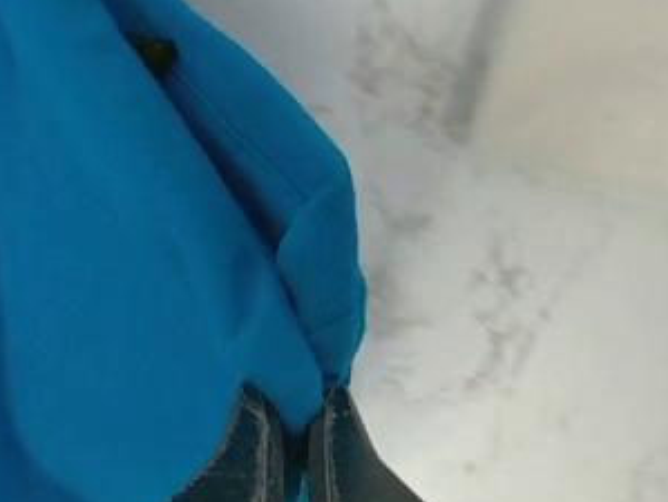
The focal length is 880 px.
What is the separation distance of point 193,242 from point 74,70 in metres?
0.048

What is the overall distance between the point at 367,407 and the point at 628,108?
124 mm

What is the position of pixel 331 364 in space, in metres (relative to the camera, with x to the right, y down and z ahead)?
(0.000, 0.020, 0.149)

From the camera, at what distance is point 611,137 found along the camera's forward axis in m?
0.274

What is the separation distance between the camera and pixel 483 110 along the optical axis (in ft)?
0.886

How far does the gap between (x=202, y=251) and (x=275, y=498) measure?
0.076 metres

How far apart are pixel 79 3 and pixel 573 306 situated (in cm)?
18.4

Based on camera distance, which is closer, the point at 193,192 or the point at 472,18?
the point at 193,192

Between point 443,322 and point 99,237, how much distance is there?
0.418ft

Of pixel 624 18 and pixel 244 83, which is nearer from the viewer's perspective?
pixel 244 83

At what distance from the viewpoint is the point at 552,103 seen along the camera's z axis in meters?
0.270

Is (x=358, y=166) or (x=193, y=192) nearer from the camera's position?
(x=193, y=192)

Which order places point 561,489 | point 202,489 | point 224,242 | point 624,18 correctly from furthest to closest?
point 561,489 > point 624,18 > point 224,242 > point 202,489

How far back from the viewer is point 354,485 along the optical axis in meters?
0.098

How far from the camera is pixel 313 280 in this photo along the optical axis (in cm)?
15.0

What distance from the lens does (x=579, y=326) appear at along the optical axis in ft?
0.959

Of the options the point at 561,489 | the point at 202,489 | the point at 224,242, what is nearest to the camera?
the point at 202,489

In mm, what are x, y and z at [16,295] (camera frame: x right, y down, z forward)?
(-74, 11, 202)

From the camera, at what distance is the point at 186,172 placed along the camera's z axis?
17.4 cm

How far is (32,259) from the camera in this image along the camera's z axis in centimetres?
19.9

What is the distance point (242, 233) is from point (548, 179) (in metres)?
0.142

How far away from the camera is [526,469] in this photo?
0.299 m

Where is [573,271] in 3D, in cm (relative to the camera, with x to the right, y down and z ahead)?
(7.8, 0.7, 28.8)
